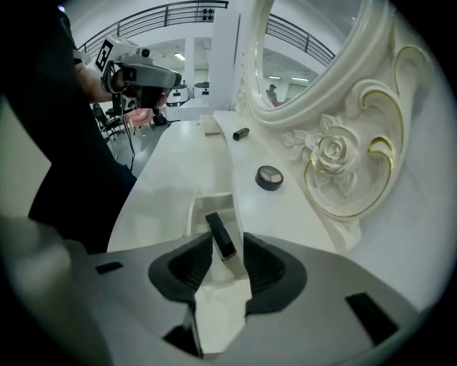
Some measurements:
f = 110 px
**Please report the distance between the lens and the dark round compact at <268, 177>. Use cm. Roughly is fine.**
From where the picture was taken, the dark round compact at <268, 177> is about 18 centimetres away.

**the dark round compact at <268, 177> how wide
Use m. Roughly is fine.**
Side to side, the width of the dark round compact at <268, 177> is about 0.05 metres.

